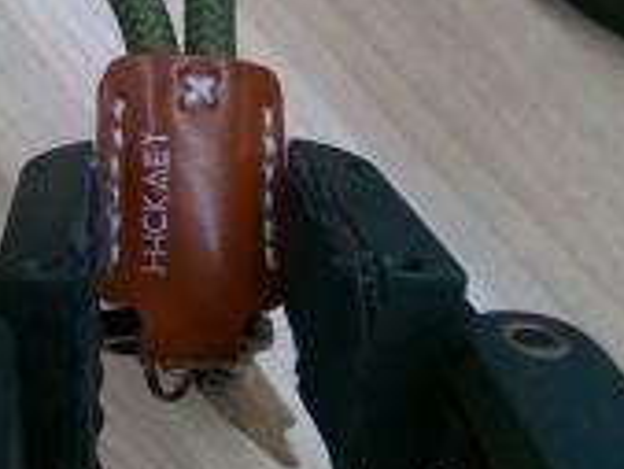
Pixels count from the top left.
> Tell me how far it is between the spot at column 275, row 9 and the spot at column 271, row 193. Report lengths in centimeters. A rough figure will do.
13
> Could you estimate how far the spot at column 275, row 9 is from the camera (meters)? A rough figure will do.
0.22
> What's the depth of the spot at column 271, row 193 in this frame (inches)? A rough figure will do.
4
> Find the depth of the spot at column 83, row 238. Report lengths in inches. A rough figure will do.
3
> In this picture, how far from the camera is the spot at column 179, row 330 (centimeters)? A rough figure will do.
10
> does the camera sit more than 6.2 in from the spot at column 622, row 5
Yep
